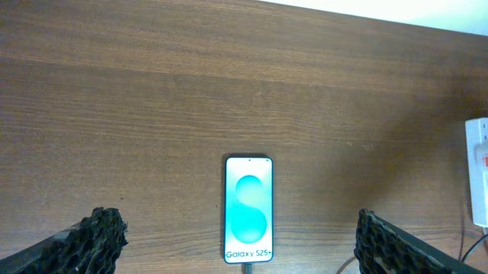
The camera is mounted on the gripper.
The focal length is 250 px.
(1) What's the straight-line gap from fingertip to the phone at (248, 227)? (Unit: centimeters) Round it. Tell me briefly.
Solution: Straight-line range from the fingertips to the phone at (248, 227): 30 centimeters.
